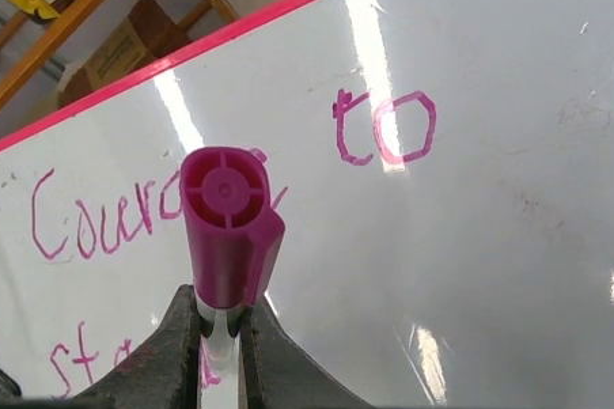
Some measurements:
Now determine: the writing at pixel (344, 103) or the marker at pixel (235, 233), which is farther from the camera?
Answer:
The more distant is the writing.
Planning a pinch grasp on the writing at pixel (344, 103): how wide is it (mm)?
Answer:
It's about 21 millimeters across.
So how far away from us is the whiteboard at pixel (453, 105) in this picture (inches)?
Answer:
About 6.6 inches.
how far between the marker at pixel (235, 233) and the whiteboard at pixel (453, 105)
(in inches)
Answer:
~4.9 inches
